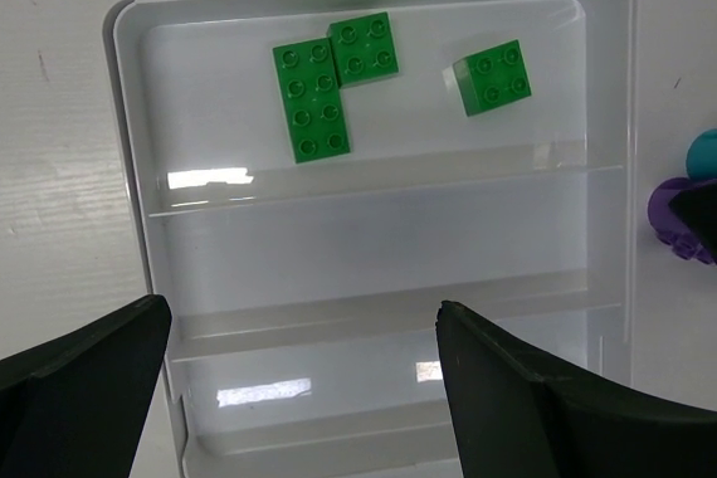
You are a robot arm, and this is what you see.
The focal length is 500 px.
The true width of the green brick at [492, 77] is 1.4 inches.
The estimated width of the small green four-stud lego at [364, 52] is 1.3 inches.
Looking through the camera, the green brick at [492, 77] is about 10.7 inches away.
